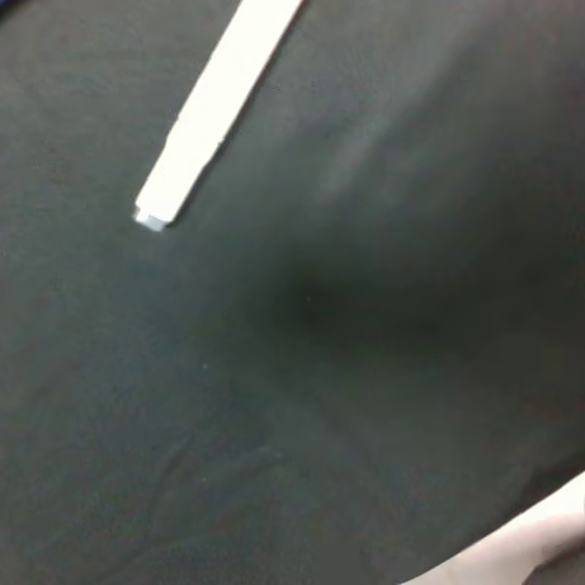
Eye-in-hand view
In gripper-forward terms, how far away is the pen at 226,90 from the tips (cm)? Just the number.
15.9
